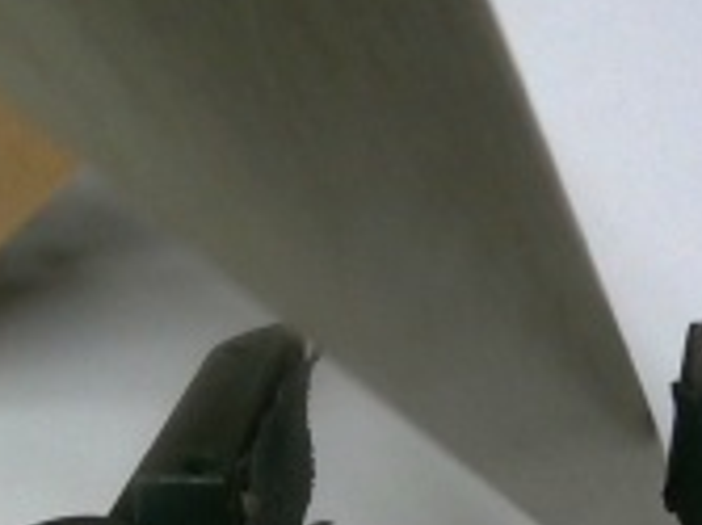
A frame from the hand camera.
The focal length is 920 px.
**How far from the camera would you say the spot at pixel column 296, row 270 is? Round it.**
7 cm.

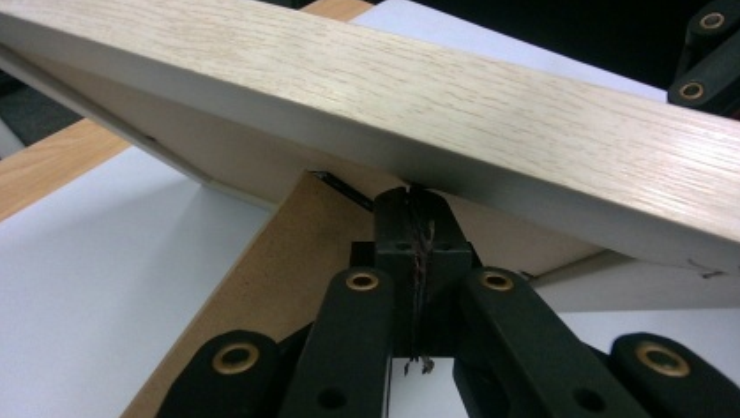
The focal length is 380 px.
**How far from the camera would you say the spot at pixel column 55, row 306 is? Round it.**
24 cm.

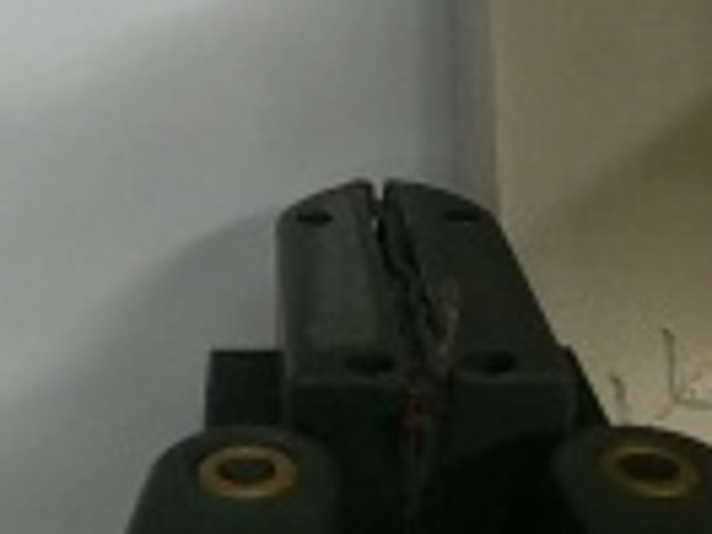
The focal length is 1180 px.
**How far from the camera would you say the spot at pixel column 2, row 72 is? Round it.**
16 cm.

